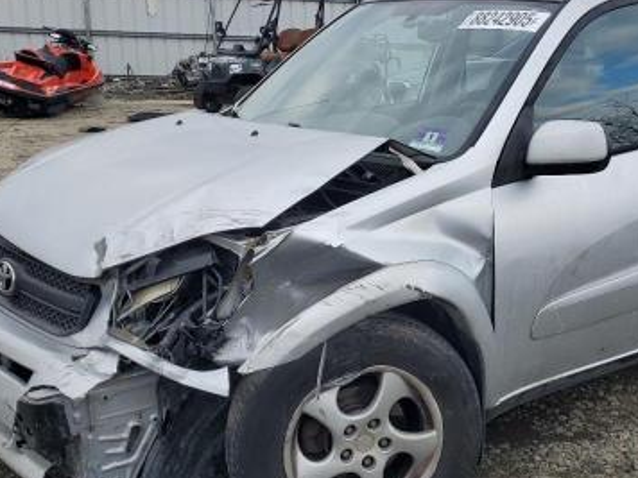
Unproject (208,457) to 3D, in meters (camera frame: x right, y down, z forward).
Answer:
(-0.34, 0.67, 2.86)

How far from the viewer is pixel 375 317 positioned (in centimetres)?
284

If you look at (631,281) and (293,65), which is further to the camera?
(293,65)

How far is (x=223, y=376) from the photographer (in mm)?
2563

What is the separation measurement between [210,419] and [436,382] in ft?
2.32

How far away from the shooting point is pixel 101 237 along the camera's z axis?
2.78m

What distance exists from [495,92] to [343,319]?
1.08 meters

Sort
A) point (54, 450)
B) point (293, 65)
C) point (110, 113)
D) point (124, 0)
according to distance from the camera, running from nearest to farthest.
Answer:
point (54, 450)
point (293, 65)
point (110, 113)
point (124, 0)

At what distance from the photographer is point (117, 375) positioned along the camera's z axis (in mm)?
2606

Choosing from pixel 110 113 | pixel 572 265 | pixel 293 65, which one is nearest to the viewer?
pixel 572 265

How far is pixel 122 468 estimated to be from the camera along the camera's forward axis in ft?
8.71

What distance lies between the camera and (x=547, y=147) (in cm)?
302

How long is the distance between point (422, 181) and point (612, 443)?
1.55m

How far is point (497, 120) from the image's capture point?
10.3 ft

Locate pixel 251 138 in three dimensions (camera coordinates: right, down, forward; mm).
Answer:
(-242, -366, 3462)

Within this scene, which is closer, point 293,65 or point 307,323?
point 307,323

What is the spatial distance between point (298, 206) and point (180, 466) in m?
0.87

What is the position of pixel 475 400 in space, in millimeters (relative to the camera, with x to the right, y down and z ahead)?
(510, 525, 2958)

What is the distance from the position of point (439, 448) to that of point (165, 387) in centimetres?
89

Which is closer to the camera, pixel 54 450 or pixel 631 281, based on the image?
pixel 54 450

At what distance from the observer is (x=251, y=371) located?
2.62m

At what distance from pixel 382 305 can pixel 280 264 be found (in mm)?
339

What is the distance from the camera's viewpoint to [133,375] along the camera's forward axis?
8.64 ft
